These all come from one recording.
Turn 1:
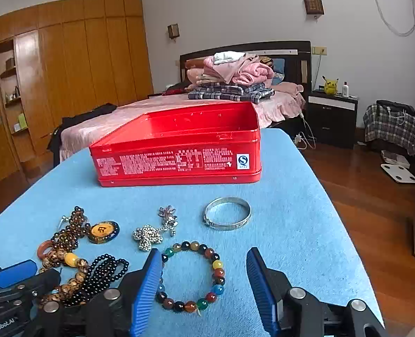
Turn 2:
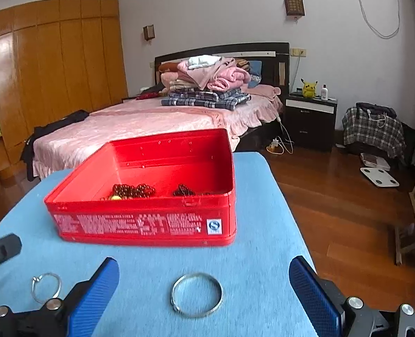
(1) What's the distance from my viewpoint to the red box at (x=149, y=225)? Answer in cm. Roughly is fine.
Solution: About 21 centimetres.
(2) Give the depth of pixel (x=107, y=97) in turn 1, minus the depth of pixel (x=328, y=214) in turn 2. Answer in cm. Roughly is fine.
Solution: 209 centimetres.
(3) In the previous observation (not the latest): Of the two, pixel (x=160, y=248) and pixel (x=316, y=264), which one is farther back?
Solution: Pixel (x=160, y=248).
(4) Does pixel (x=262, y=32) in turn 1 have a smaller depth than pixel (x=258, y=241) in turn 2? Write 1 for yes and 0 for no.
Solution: 0
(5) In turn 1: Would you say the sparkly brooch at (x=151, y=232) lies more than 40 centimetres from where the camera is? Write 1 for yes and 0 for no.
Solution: 0
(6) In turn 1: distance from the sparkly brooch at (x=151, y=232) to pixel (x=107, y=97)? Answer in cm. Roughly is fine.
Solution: About 351 centimetres.
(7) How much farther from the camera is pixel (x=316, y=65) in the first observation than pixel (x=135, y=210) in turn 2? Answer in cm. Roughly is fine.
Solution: 168 centimetres.
